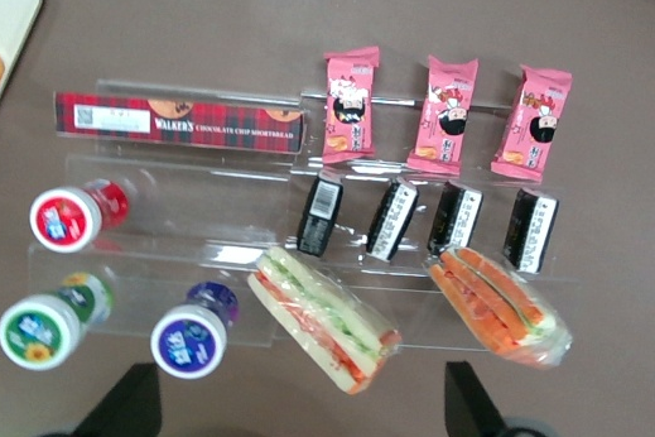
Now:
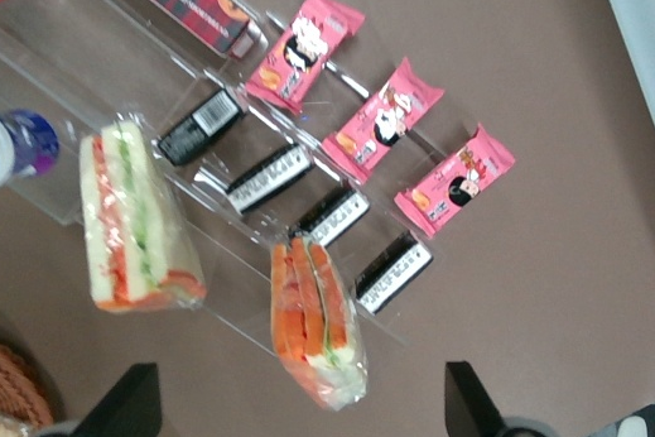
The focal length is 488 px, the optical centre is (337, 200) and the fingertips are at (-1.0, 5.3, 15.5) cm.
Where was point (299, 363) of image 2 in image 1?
[514, 348]
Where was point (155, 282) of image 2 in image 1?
[376, 352]
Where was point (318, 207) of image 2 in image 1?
[441, 218]
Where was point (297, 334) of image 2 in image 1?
[498, 328]
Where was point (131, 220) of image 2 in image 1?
[327, 318]
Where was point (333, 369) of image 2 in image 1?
[542, 338]
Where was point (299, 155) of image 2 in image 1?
[405, 191]
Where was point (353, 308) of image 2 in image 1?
[521, 279]
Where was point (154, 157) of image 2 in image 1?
[303, 259]
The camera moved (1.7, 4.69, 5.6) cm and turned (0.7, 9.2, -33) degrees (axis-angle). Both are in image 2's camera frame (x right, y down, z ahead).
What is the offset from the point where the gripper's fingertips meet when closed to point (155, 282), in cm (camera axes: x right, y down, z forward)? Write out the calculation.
In image 1: (376, 352)
Lens distortion: small
With the camera's turn undone = (376, 352) rotated by (-0.7, -9.2, 33) degrees = (209, 335)
Shift in x = 209 − 155 = 54 px
Pixels from centre = 209 − 337 = -128 px
Depth = (focal length × move right − pixels from centre × move ahead) ÷ shift = (488 × 1.7 − (-128) × 5.6) ÷ 54 = (829.6 − (-716.8)) ÷ 54 = 1546.4 ÷ 54 = 28.6 cm
Right of the camera = (x − centre x) × depth ÷ focal length = (155 − 337) × 28.6 ÷ 488 = -10.7 cm
Down from the camera = (y − centre y) × depth ÷ focal length = (282 − 200) × 28.6 ÷ 488 = 4.8 cm
From the fingertips = (right, down, depth) − fingertips = (-10.7, 4.8, 28.6) − (-1.0, 5.3, 15.5) = (-9.7, -0.5, 13.1) cm
Is that point where the fingertips would close? no
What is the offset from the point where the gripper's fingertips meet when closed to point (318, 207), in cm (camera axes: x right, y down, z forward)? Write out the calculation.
In image 1: (441, 218)
Lens distortion: small
With the camera's turn undone = (441, 218) rotated by (-0.7, -9.2, 33) degrees = (338, 254)
Shift in y = 254 − 207 = 47 px
Pixels from centre = 254 − 200 = 54 px
Depth = (focal length × move down − pixels from centre × move ahead) ÷ shift = (488 × 4.69 − 54 × 5.6) ÷ 47 = (2288.72 − 302.4) ÷ 47 = 1986.32 ÷ 47 = 42.3 cm
Right of the camera = (x − centre x) × depth ÷ focal length = (318 − 337) × 42.3 ÷ 488 = -1.6 cm
Down from the camera = (y − centre y) × depth ÷ focal length = (207 − 200) × 42.3 ÷ 488 = 0.6 cm
From the fingertips = (right, down, depth) − fingertips = (-1.6, 0.6, 42.3) − (-1.0, 5.3, 15.5) = (-0.6, -4.7, 26.8) cm
Is that point where the fingertips would close? no
